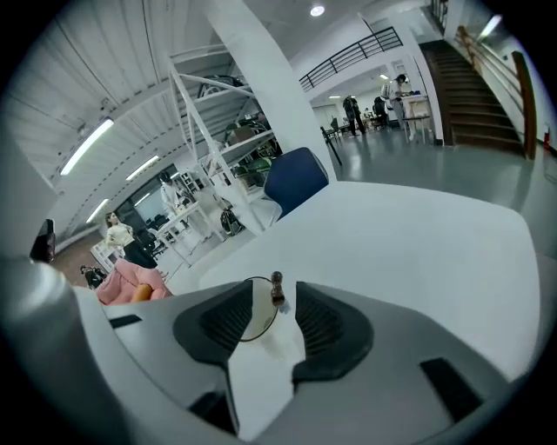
Of the spot at [381, 215] and the spot at [275, 102], the one in front from the camera's view is the spot at [381, 215].
In the comparison between the spot at [402, 228] and the spot at [307, 227], the closer to the camera is the spot at [402, 228].
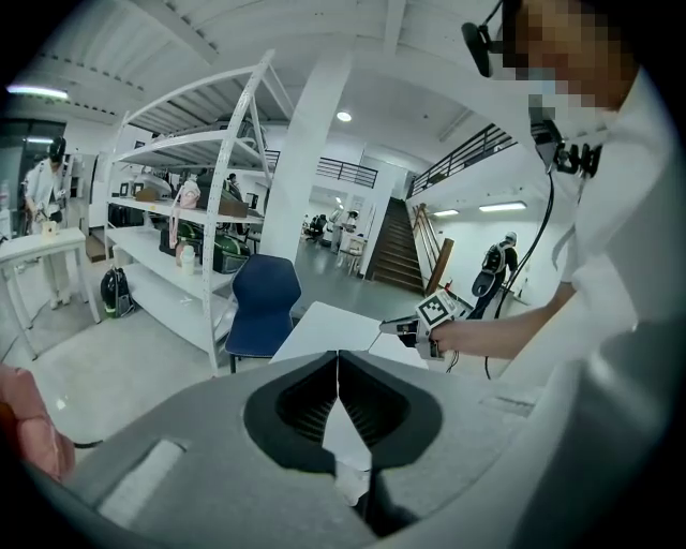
Of the spot at [208, 182] and the spot at [357, 344], the one in front from the camera's view is the spot at [357, 344].
